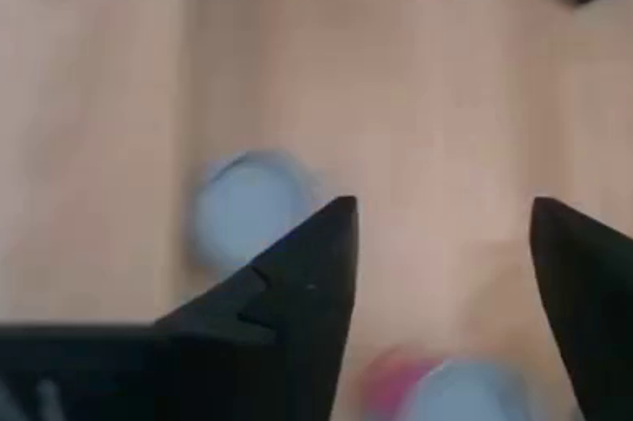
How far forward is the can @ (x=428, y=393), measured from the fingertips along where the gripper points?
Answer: 8.4cm
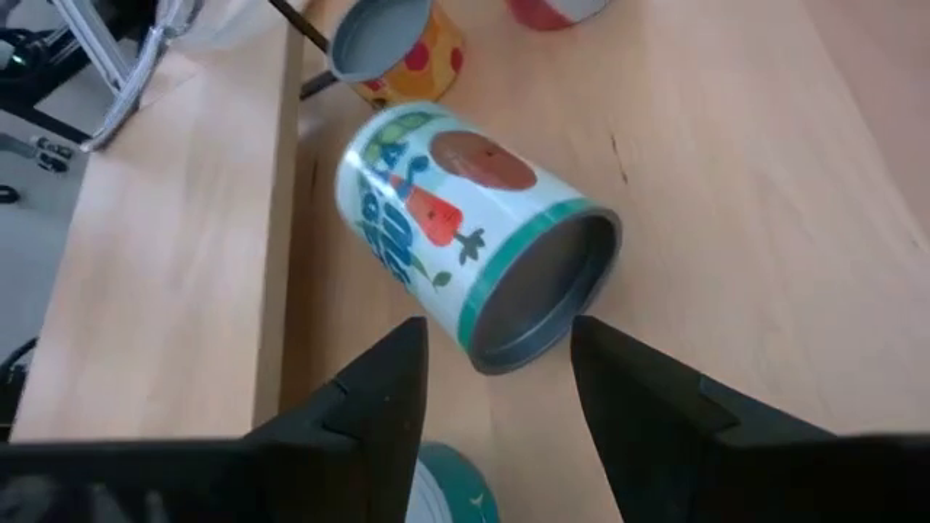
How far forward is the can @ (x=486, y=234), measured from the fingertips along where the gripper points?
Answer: 2.7cm
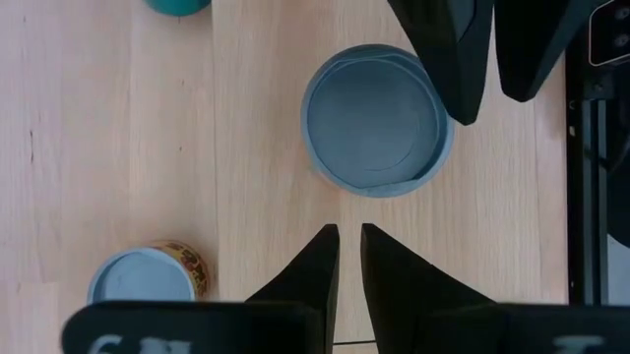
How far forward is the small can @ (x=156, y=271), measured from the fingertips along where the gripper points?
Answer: 7.0cm
